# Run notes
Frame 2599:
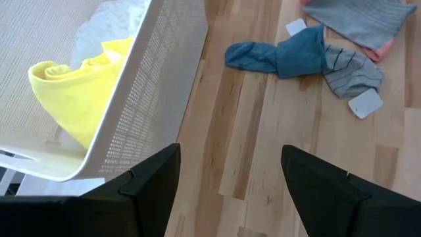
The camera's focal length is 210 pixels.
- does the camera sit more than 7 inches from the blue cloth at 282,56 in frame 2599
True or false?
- true
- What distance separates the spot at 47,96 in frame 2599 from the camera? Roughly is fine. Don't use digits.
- eleven inches
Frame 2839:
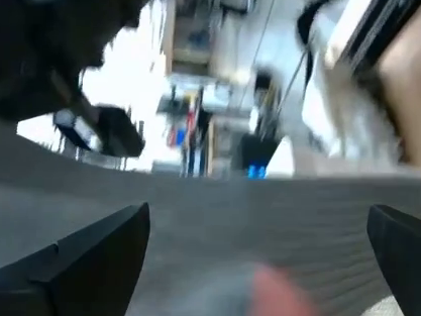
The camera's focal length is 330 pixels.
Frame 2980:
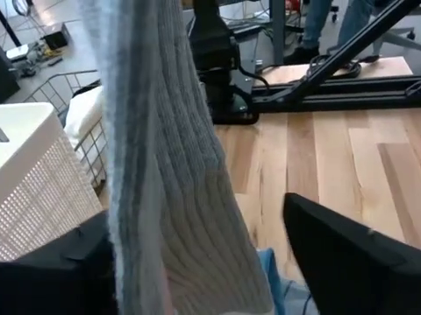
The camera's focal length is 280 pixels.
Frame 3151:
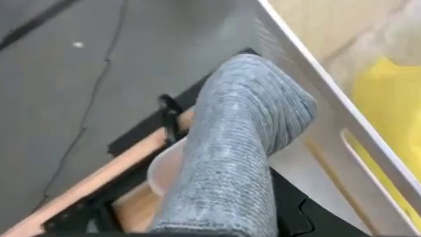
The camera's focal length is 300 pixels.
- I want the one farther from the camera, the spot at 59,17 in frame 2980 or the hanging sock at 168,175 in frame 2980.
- the spot at 59,17 in frame 2980
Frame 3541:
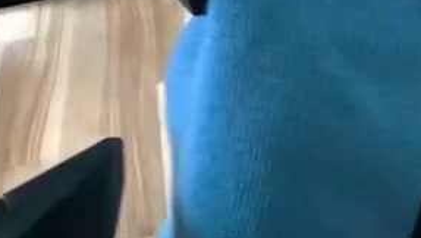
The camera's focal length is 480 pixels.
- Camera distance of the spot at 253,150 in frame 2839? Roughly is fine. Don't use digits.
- one hundred forty inches
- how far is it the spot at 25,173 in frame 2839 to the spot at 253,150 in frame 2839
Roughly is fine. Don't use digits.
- one hundred thirty-five inches
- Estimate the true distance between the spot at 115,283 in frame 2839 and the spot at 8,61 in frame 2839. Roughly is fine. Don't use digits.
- six inches
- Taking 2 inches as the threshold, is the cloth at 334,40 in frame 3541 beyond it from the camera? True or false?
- true
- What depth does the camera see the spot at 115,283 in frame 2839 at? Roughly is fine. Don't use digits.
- three inches
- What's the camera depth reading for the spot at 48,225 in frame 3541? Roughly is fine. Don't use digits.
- three inches
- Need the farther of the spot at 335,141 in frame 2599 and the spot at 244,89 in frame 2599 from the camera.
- the spot at 244,89 in frame 2599
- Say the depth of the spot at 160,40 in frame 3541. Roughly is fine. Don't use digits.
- eighteen inches
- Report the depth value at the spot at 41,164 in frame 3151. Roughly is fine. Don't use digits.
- fifty inches
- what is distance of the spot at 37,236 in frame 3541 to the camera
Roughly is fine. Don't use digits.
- three inches
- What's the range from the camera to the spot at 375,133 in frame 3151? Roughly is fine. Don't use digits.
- five inches
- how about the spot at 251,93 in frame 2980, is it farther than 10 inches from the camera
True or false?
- true
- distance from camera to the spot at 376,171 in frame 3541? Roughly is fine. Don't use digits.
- three inches
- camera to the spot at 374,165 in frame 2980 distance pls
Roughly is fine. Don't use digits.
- seventeen inches
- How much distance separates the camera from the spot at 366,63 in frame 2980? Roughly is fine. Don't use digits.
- twenty-five inches
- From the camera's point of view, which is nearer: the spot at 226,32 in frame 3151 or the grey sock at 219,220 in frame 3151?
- the grey sock at 219,220 in frame 3151
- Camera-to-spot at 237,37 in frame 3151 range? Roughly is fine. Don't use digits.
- forty-nine inches
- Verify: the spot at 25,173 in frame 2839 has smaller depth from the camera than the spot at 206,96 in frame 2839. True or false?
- true
